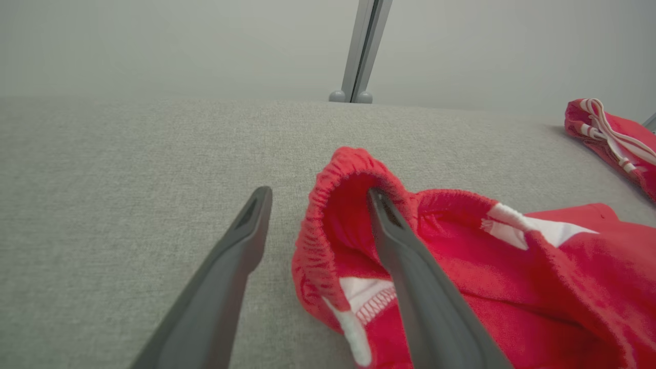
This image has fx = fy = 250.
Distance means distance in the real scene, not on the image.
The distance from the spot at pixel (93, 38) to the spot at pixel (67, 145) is 422 millimeters.
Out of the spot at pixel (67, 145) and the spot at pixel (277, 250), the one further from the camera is the spot at pixel (67, 145).
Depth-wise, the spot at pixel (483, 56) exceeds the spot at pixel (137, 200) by 423 millimeters.
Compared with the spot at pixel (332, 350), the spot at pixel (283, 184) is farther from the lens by 73 millimeters.
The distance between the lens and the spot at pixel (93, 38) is 459 millimeters.
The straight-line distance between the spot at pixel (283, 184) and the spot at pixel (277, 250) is 57 millimeters.
